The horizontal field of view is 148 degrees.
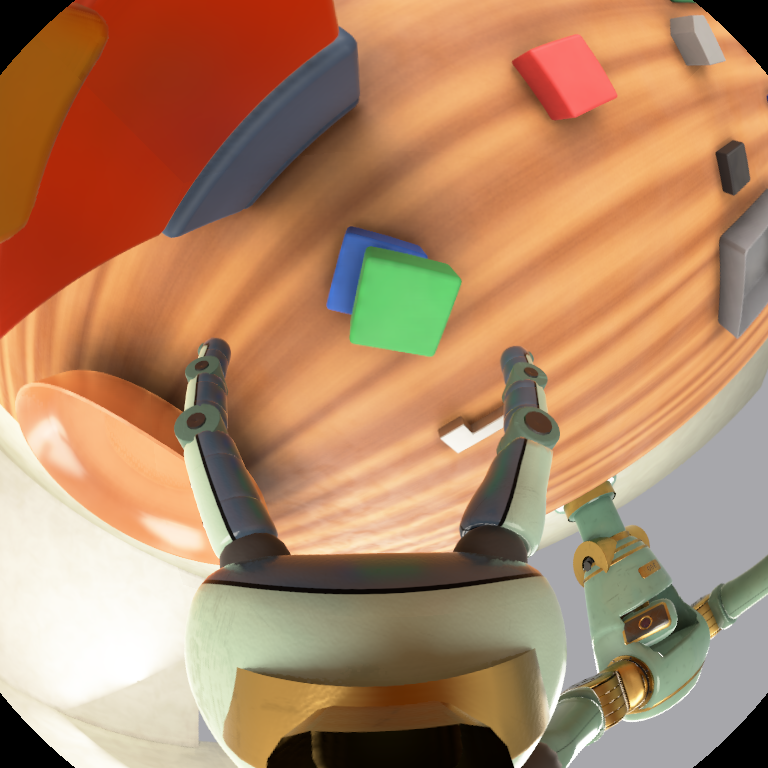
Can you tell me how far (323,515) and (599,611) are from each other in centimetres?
49.5

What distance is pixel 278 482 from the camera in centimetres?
24.2

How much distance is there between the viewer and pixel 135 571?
2.919m

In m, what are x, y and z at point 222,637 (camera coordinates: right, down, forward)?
(-0.018, 0.028, 0.020)

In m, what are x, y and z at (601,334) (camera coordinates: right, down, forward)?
(0.146, -0.033, 0.161)

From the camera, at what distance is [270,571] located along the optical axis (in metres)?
0.029

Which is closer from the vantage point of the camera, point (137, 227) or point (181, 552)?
point (137, 227)

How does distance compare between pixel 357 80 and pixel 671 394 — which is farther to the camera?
pixel 671 394

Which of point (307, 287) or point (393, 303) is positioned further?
point (307, 287)

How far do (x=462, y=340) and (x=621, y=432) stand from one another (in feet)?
0.752

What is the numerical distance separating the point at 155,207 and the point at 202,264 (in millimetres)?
99

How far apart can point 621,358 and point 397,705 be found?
0.245 meters

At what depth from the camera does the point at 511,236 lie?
0.404 ft

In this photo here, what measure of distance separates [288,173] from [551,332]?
165mm

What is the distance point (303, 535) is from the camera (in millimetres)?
322

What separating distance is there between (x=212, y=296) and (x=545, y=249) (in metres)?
0.175

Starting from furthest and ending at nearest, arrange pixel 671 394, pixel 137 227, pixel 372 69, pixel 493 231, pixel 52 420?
pixel 671 394, pixel 52 420, pixel 493 231, pixel 372 69, pixel 137 227

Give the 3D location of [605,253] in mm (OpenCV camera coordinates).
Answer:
(127, -75, 125)

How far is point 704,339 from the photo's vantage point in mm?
165

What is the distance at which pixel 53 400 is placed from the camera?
0.438 feet

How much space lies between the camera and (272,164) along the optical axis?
0.253ft

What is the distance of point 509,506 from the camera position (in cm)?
4.4

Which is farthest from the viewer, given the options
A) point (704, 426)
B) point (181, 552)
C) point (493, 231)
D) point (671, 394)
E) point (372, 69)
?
point (704, 426)
